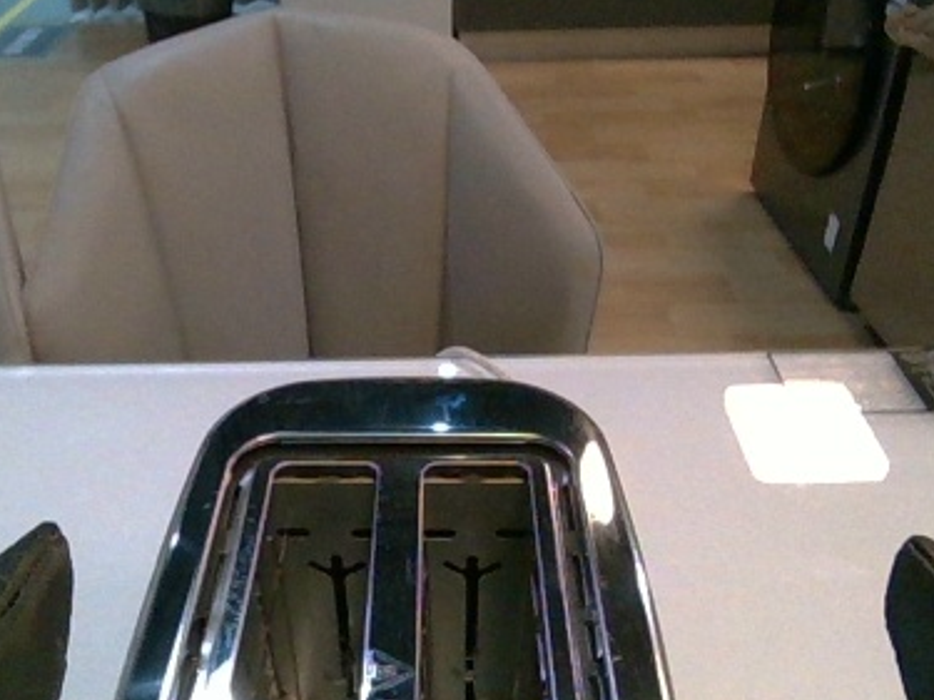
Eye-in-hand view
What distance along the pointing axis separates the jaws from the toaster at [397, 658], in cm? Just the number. 12.0
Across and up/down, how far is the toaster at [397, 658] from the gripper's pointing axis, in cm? left: 0.8, then down: 14.6
